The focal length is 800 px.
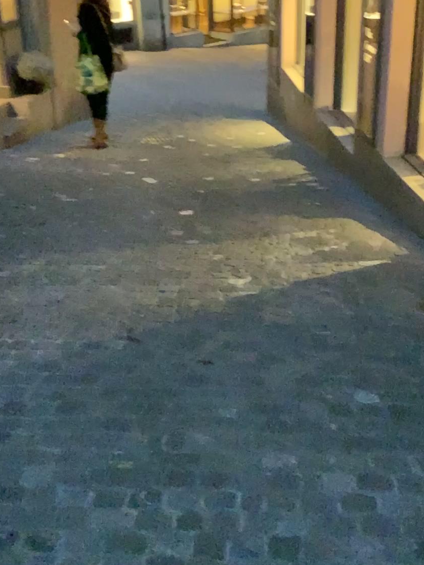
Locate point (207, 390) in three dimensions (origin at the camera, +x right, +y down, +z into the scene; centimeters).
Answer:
(-2, 39, 299)

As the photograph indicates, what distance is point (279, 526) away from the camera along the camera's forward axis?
2207 mm

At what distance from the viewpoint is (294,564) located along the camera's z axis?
6.75 ft

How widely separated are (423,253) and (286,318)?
3.99 feet

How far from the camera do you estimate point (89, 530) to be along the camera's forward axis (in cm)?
223

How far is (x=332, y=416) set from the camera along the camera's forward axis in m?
2.76

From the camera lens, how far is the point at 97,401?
116 inches

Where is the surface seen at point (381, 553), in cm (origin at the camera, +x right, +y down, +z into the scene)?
(43, 68, 208)

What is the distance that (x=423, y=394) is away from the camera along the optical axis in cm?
289

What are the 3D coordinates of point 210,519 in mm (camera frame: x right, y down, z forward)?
(-2, 641, 2251)

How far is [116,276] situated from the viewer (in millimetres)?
4254

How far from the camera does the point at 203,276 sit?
421 cm

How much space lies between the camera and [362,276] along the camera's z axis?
163 inches
